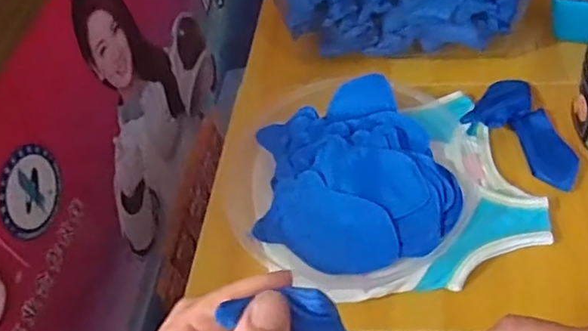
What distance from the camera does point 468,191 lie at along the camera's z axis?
55.0 centimetres

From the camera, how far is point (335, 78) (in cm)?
69.2

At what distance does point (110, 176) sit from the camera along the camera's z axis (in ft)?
2.42

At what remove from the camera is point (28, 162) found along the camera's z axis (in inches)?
23.53

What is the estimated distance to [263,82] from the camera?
700 millimetres

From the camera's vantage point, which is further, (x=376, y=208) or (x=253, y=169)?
(x=253, y=169)

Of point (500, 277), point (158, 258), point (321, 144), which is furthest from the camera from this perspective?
point (158, 258)

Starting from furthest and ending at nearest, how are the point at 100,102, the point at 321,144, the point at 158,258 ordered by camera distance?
the point at 158,258
the point at 100,102
the point at 321,144

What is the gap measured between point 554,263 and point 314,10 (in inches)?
14.30

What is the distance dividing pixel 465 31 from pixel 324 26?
0.16 meters

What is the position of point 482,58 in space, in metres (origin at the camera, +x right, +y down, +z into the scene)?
(0.224, -0.126, 0.665)

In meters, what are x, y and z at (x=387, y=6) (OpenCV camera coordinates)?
(0.103, -0.171, 0.617)

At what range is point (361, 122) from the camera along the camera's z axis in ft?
1.97

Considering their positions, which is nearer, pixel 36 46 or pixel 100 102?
pixel 36 46

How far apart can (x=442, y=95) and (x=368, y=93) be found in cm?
9.0

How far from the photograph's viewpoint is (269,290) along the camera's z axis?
249 mm

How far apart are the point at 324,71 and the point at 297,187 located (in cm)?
18.4

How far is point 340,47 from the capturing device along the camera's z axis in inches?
26.14

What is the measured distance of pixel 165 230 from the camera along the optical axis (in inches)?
34.65

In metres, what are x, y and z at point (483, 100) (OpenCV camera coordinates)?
(0.204, -0.069, 0.604)

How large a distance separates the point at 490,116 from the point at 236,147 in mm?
266

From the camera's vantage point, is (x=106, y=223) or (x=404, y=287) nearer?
(x=404, y=287)

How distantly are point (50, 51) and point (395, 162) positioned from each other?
359mm
